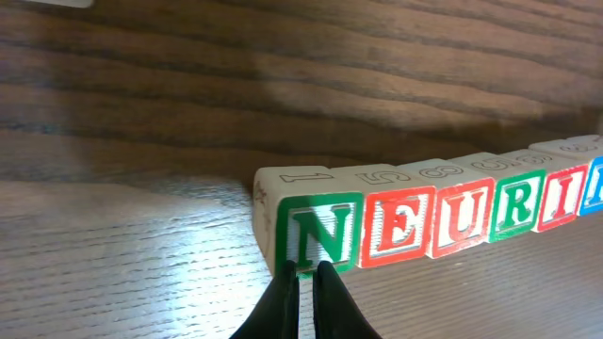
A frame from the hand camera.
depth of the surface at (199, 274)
119 mm

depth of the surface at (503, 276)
195 mm

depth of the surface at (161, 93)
97 mm

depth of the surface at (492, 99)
149 mm

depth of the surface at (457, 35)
131 mm

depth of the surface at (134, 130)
97 mm

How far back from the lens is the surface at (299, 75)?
111 mm

